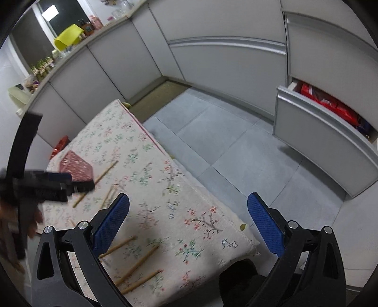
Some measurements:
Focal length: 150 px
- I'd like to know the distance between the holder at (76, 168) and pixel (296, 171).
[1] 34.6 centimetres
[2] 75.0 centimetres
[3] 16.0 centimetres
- [2]
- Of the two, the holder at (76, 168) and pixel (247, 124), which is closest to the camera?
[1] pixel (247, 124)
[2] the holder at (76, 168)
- [2]
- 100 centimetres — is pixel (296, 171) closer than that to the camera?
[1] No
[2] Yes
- [2]
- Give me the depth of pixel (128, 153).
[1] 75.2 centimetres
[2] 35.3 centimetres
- [2]
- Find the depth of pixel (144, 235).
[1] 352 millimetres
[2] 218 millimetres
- [2]
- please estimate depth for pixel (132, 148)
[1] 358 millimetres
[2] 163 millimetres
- [1]
